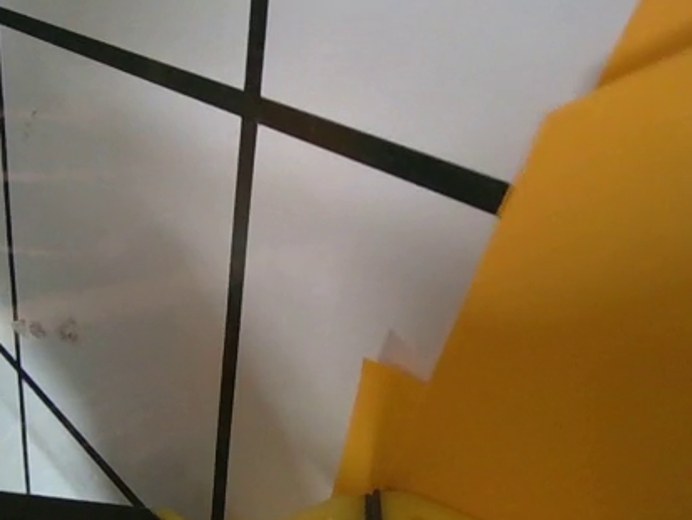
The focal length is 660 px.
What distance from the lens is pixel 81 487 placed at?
0.18 metres

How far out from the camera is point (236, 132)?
10.4 centimetres

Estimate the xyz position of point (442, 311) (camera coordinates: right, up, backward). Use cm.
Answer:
(1.2, -0.6, -8.1)

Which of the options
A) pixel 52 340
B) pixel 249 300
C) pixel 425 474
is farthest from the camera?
pixel 52 340

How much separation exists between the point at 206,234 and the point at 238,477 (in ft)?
0.15

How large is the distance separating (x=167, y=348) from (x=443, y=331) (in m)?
0.07

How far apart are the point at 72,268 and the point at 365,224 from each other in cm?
9.7

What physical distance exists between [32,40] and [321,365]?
10.5 centimetres

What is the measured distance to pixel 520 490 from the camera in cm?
7.4

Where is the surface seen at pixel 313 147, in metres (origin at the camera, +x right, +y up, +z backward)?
(-0.004, 0.015, -0.092)

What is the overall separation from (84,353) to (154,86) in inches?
2.99

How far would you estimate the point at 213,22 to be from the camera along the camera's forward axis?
0.337 feet

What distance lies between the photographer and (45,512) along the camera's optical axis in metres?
0.11

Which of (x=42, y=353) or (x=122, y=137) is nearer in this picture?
(x=122, y=137)

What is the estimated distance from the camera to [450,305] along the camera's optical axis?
8.0 cm

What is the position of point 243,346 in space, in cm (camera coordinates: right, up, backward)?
(-1.8, -1.5, -11.3)

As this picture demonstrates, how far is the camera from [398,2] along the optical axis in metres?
0.08

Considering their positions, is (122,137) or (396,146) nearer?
(396,146)

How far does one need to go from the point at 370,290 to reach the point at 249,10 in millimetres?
44

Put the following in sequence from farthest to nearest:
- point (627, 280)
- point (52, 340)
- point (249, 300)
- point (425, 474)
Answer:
point (52, 340)
point (249, 300)
point (425, 474)
point (627, 280)

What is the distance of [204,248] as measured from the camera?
116 millimetres

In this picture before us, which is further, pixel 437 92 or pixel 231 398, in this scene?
pixel 231 398

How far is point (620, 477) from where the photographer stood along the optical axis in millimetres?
66
